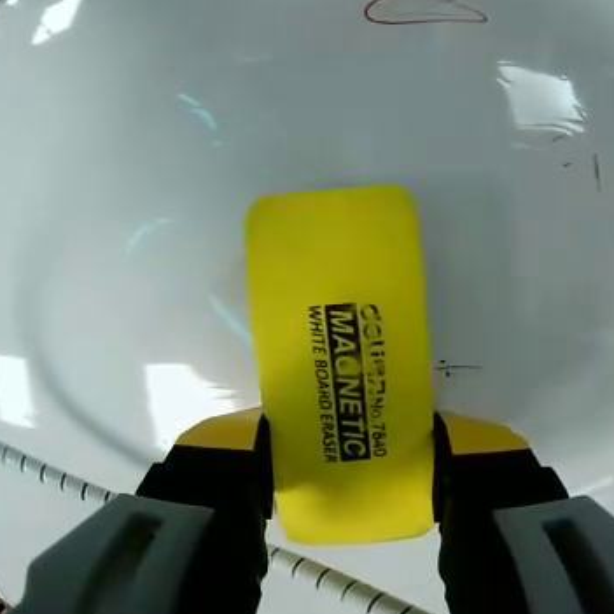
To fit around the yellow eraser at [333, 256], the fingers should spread 0.045 meters.
